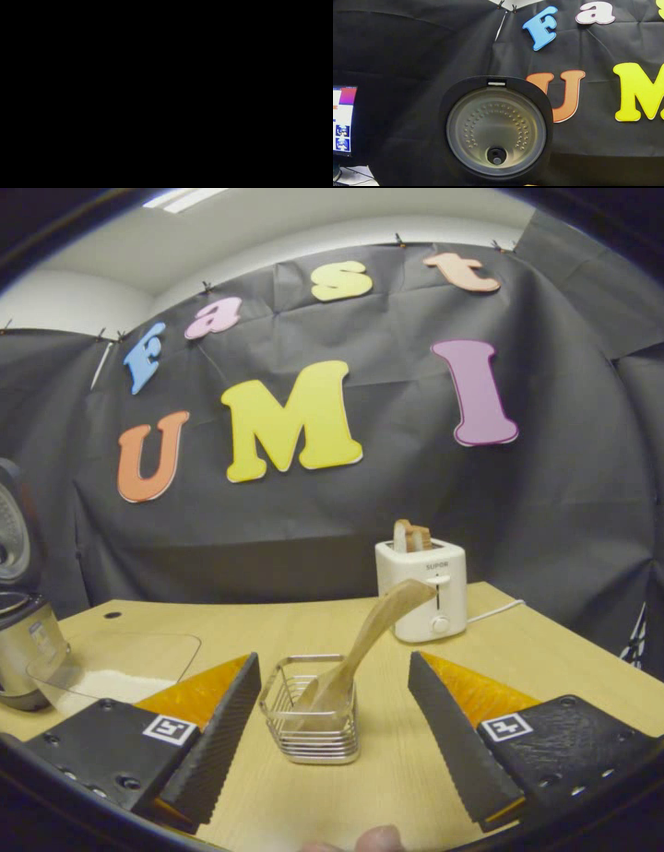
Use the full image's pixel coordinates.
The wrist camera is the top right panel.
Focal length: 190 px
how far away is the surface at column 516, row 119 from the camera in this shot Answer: about 13.5 in
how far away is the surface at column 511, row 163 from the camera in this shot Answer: about 13.9 in
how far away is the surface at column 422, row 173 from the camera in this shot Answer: about 33.7 in
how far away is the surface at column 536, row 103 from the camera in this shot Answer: about 12.6 in
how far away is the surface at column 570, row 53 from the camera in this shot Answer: about 33.6 in
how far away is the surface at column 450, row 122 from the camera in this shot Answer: about 13.6 in
